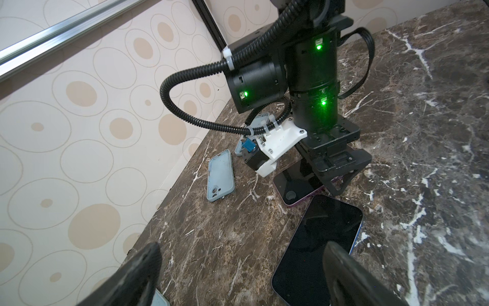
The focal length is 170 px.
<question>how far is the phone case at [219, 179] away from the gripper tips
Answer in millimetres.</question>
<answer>357</answer>
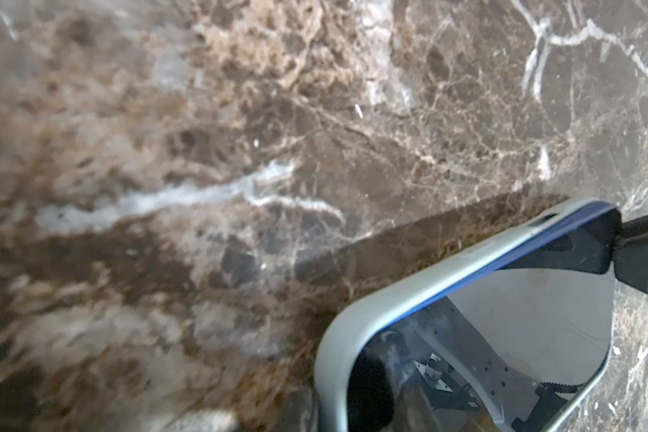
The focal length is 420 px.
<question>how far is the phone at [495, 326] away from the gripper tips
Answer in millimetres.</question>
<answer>56</answer>
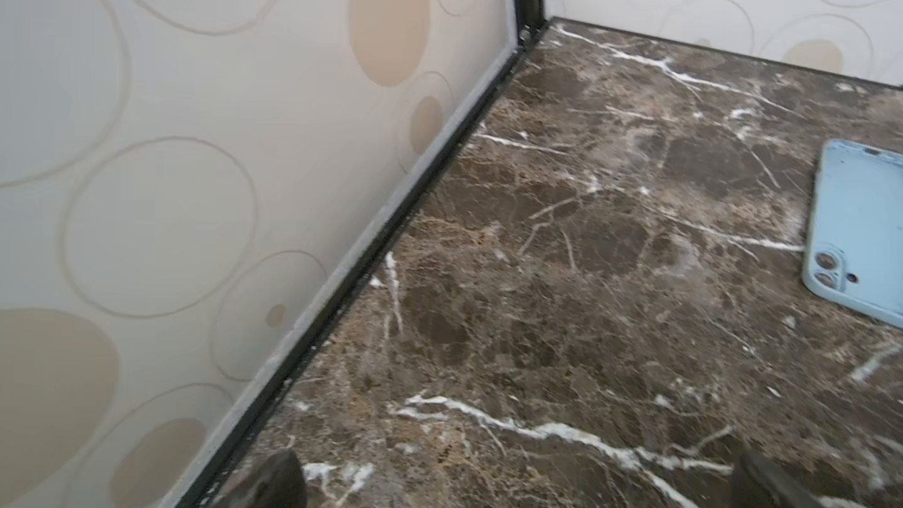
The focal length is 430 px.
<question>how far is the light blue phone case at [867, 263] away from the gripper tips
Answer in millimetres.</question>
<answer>332</answer>
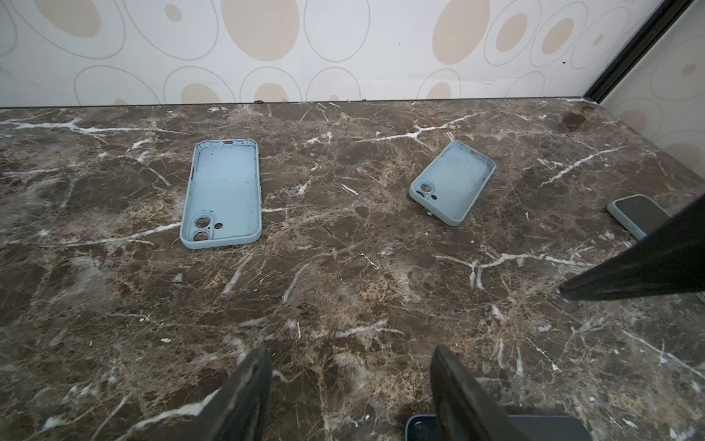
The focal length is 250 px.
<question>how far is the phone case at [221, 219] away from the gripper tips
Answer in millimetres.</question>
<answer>221</answer>
